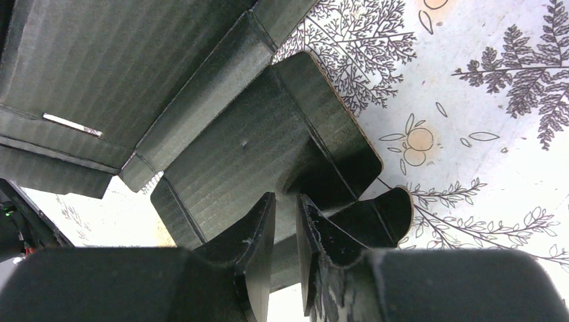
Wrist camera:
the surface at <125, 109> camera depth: 164 millimeters.
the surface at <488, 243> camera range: 116 millimeters.
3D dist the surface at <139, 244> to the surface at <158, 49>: 172 millimeters.
